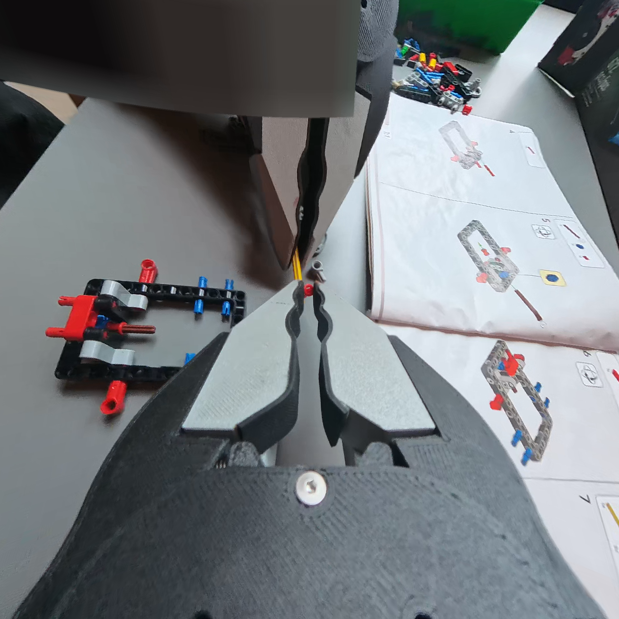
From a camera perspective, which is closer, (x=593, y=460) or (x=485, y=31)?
(x=593, y=460)

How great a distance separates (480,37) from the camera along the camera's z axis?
1.118ft

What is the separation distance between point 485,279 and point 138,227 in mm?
251

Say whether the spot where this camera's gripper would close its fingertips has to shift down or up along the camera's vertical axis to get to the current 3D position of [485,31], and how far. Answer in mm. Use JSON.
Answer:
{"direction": "up", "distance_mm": 345}

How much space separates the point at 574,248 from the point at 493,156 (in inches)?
4.78

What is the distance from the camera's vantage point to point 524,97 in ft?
1.054

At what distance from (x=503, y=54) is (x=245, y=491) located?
22.40 inches

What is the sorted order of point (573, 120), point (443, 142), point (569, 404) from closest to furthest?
point (569, 404), point (443, 142), point (573, 120)

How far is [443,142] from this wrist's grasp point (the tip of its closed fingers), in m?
0.233

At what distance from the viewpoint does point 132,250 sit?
17.0 centimetres

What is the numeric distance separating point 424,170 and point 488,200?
0.063 metres

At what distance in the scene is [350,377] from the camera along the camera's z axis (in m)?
0.078

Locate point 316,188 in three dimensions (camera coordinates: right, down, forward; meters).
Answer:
(0.004, -0.070, 0.150)

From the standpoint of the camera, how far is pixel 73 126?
7.86 inches

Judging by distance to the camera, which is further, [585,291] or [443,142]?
[443,142]

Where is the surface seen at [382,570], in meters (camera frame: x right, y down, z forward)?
(0.011, 0.040, 0.040)

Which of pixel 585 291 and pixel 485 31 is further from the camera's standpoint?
pixel 485 31

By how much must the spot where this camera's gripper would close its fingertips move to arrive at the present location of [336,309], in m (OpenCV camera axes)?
(0.012, 0.014, -0.043)

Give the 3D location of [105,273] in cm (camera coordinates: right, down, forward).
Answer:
(-12.7, -2.2, 16.1)

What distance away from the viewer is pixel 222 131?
0.730 feet

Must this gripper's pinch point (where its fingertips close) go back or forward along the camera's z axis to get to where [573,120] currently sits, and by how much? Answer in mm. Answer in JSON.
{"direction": "forward", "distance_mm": 165}

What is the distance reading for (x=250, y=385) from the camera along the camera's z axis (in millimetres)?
75

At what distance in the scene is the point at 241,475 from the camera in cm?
5.1

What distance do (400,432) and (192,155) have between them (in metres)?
0.240

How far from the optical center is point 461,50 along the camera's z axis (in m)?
0.343

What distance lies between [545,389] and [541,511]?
0.070 meters

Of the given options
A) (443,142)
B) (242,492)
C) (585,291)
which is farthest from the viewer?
(443,142)
